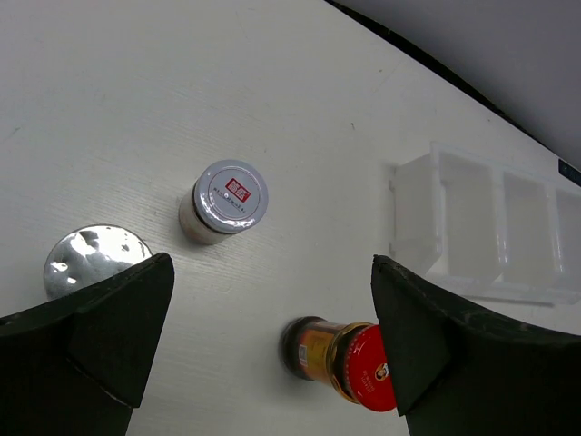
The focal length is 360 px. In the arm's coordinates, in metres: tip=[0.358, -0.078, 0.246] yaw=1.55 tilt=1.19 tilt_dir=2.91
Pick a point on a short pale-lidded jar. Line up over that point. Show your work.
Short pale-lidded jar: pixel (227, 200)
Going straight down, the gripper lands at: (172, 290)
Offset right in the image ≈ 0.022 m
Offset up in the image ≈ 0.066 m
Image right, in the arm's axes = (cos(yaw), sin(yaw)) = (cos(1.55), sin(1.55)) = (0.021, 1.000)
Image up, in the arm's axes = (-sin(yaw), cos(yaw)) = (-1.000, 0.021)
Move = offset right × image right + offset up × image up = 0.022 × (0.021, 1.000) + 0.066 × (-1.000, 0.021) = (-0.066, 0.023) m
New position = tip + move = (0.358, -0.078) + (-0.066, 0.023) = (0.292, -0.055) m
Length of the move = √((-0.066)² + 0.023²) = 0.070 m
Lined up before moving (within 0.02 m)? 0.070 ≥ 0.02, so no
